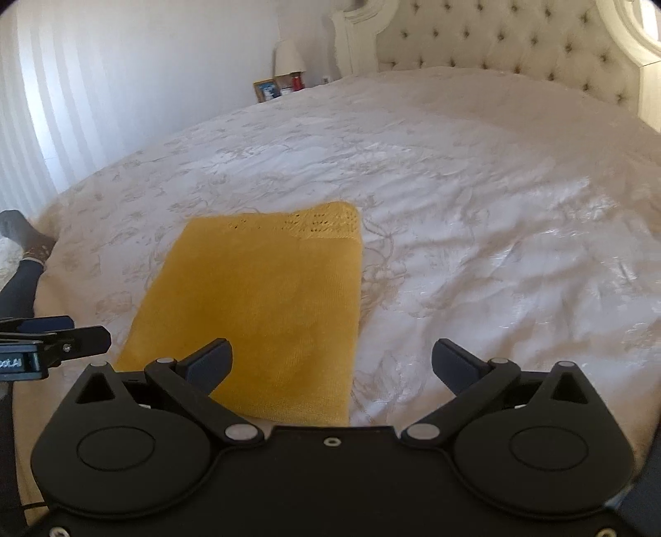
Q: In three-dimensional space, how far apart are pixel (216,75) and pixel (253,440)?
A: About 180.9 centimeters.
Q: Report the depth value at pixel (219,288).
A: About 23.1 centimeters.
Q: Which object, pixel (236,87) or pixel (508,256), has more distance to the camera?
A: Pixel (236,87).
Q: What is the Euclidean distance between pixel (393,272) and pixel (236,87)?
A: About 170.8 centimeters.
